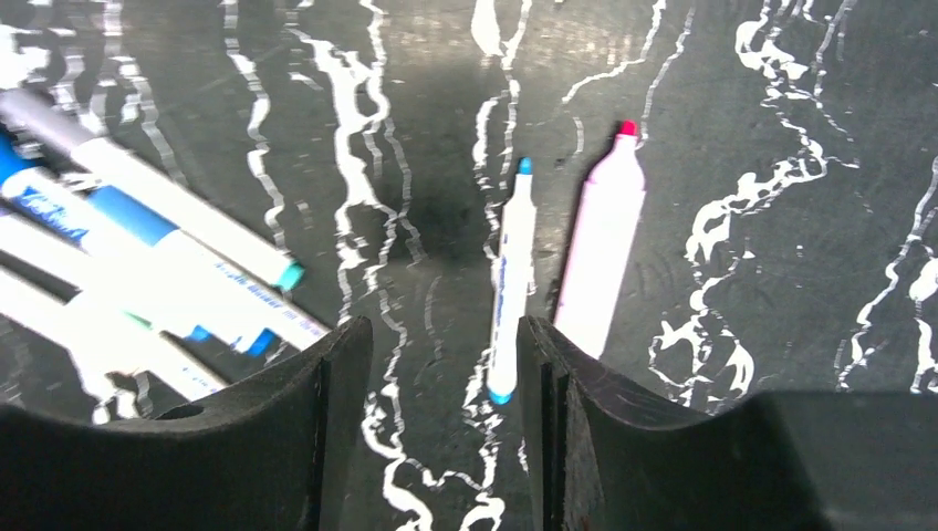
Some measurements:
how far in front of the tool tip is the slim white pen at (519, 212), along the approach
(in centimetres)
In the gripper's forward direction, the gap from the tips to the slim white pen at (519, 212) measures 6.0 centimetres.

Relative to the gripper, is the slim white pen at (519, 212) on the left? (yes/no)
no

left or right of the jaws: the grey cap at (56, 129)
To reach the grey cap at (56, 129), the hand has to go left.

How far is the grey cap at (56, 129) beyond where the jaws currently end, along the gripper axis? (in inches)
Along where the gripper points, the separation between its tips and the grey cap at (56, 129) is 3.0 inches.

